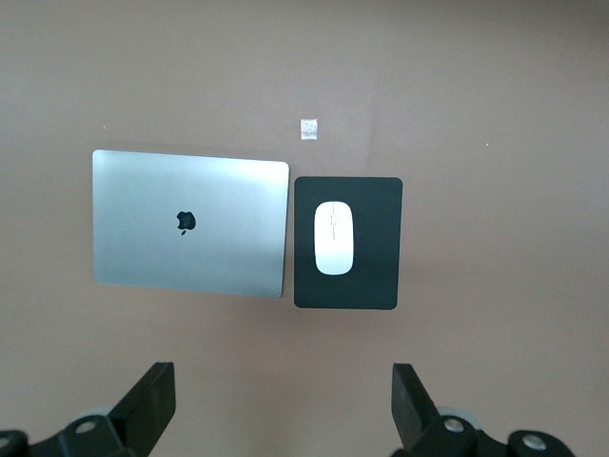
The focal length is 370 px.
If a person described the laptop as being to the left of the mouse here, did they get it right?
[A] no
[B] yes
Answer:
[B]
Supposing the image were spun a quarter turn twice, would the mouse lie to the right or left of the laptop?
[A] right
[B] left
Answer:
[B]
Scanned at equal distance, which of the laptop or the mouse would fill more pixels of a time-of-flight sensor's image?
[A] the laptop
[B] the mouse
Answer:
[A]
